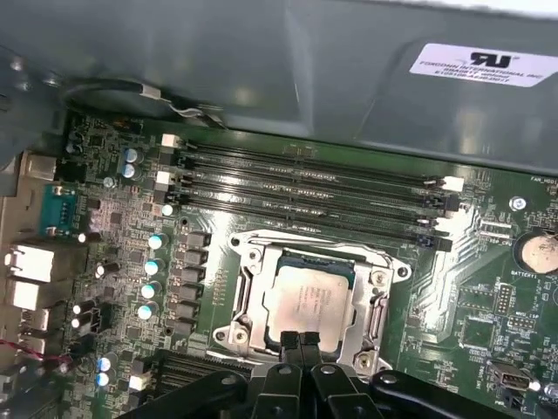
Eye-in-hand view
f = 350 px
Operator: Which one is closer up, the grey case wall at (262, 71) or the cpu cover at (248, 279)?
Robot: the grey case wall
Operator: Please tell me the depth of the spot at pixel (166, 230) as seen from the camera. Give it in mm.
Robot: 204 millimetres
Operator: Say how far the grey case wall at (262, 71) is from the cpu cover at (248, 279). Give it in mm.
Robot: 117 millimetres
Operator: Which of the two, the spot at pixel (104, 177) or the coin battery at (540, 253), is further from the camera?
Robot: the spot at pixel (104, 177)
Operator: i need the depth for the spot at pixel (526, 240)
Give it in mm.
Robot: 177 millimetres
